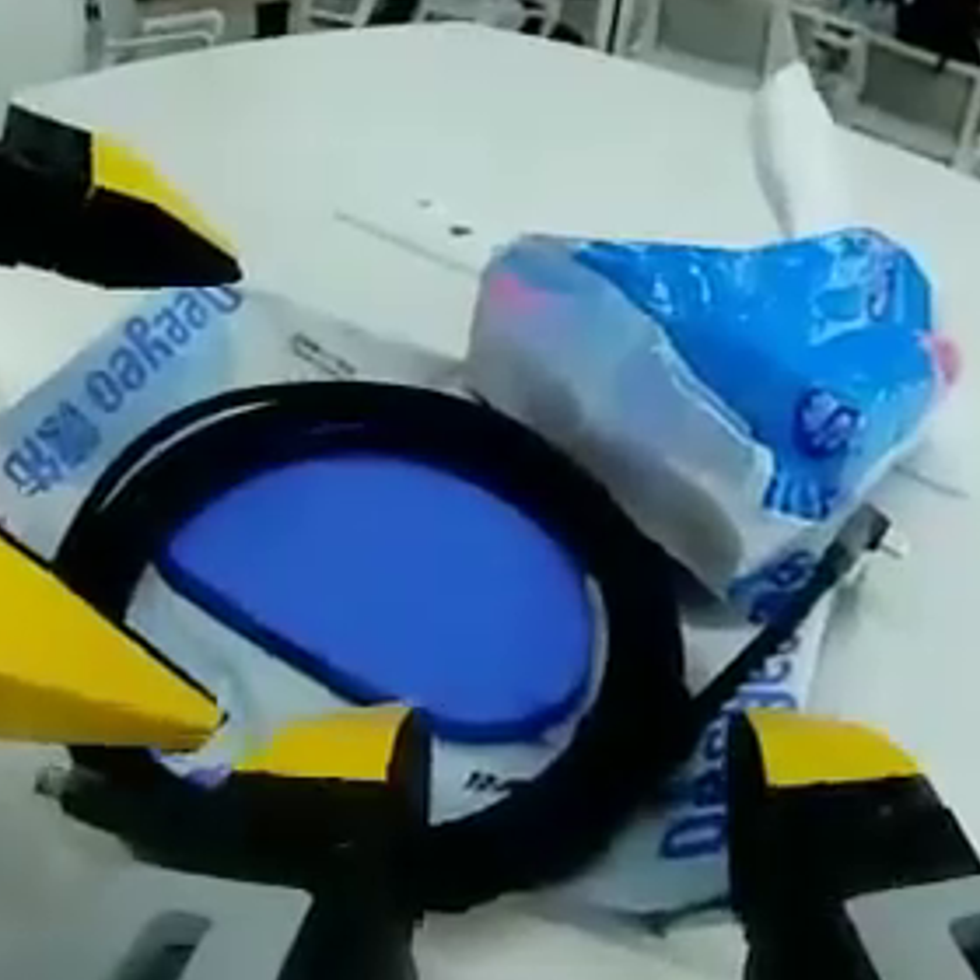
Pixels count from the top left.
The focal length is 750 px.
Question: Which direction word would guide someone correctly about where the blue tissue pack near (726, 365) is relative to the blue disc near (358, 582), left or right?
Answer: right

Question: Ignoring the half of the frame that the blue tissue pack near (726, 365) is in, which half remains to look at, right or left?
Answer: left

